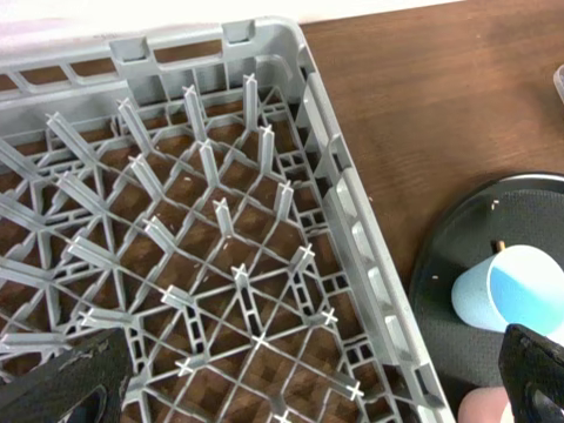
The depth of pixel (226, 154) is 15.9 in.
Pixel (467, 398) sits 13.5 in from the camera.
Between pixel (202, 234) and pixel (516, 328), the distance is 12.6 in.
